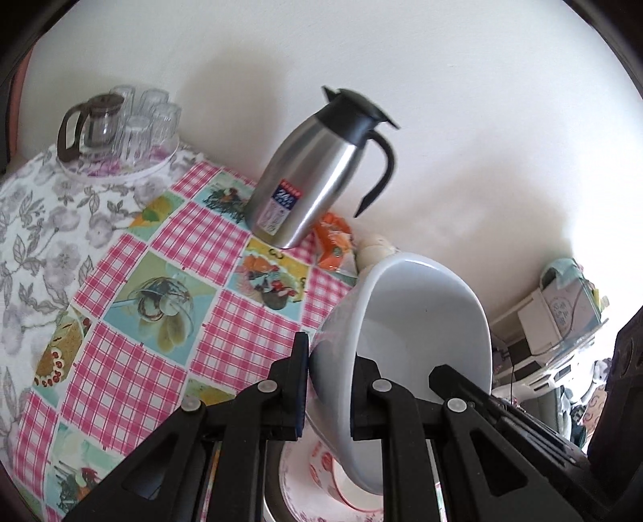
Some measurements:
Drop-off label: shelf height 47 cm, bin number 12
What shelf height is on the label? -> The shelf height is 47 cm.
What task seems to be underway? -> Moving a white bowl.
From the camera's viewpoint, is the spot at column 261, row 408 closer in than the spot at column 189, row 355? -> Yes
Estimate depth: the floral-rimmed plate at pixel column 297, row 485. Use a full sentence. -> The z-distance from the camera to the floral-rimmed plate at pixel column 297, row 485 is 18.4cm.
Is the camera closer to the spot at column 462, row 257 than to the deep white dish at pixel column 417, row 313? -> No
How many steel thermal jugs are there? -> There is one steel thermal jug.
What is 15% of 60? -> 15% of 60 is 9.
So how far is the deep white dish at pixel column 417, row 313 from the floral-rimmed plate at pixel column 297, row 485? Use a full sentence. -> The distance separating the deep white dish at pixel column 417, row 313 and the floral-rimmed plate at pixel column 297, row 485 is roughly 21.2cm.
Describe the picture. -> A black robot gripper holds a white bowl near a table with a checked, picture-printed cloth, a steel thermal jug, and a tray of glasses with a small pot.
